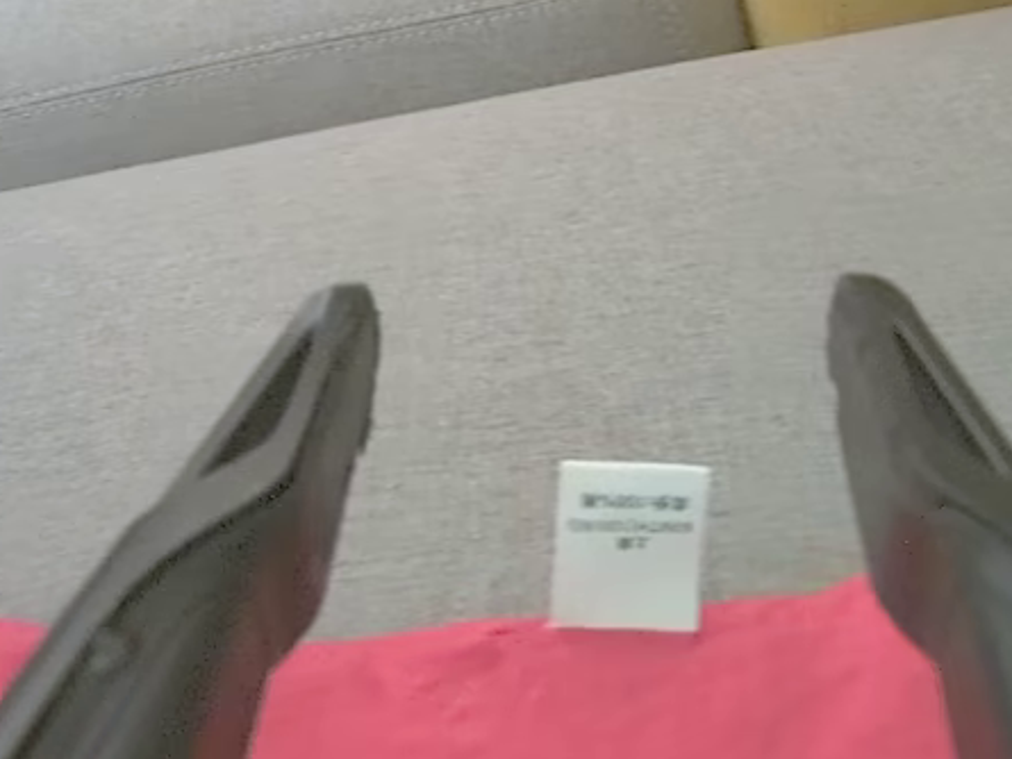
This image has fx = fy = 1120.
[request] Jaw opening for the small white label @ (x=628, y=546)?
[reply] Around 1.1 in across.
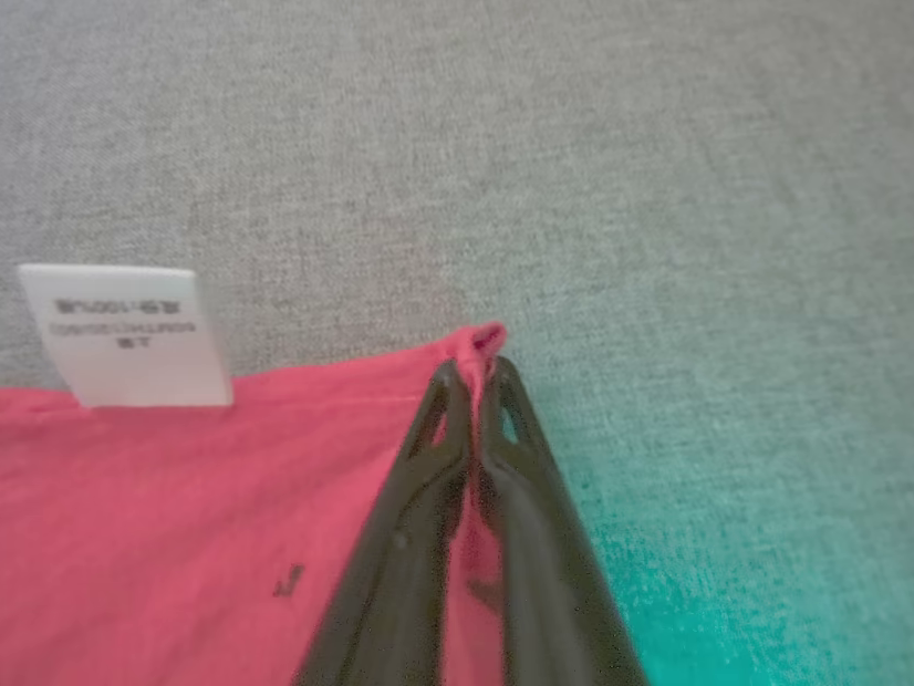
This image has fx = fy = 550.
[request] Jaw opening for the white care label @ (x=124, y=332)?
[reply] Around 1.2 in across.
